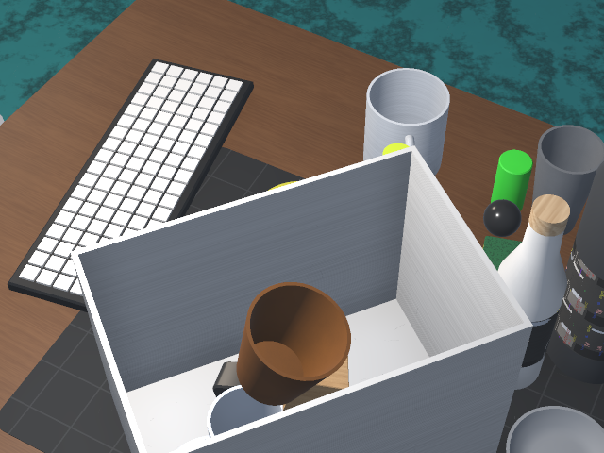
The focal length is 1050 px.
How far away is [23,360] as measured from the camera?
102.2 cm

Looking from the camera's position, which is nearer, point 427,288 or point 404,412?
point 404,412

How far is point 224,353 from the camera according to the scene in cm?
101.1

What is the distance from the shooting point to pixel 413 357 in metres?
1.017

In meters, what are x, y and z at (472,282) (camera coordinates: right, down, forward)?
(0.139, 0.046, 0.854)

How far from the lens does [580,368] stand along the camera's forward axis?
3.236 ft

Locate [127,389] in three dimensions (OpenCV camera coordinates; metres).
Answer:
(-0.164, 0.153, 0.991)

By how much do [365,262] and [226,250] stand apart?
0.520 ft

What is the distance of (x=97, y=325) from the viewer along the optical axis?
782mm

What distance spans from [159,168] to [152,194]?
0.042 m

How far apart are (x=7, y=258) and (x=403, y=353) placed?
42.5 cm

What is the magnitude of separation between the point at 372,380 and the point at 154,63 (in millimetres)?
645

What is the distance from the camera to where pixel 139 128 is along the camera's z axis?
3.922 ft

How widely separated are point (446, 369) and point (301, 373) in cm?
13.2

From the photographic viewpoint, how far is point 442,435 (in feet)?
2.826

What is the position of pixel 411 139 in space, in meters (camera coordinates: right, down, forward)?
(0.114, -0.091, 1.091)

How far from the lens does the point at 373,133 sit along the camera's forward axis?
1.124 m

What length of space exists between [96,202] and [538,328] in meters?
0.489

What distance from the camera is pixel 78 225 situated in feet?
3.630
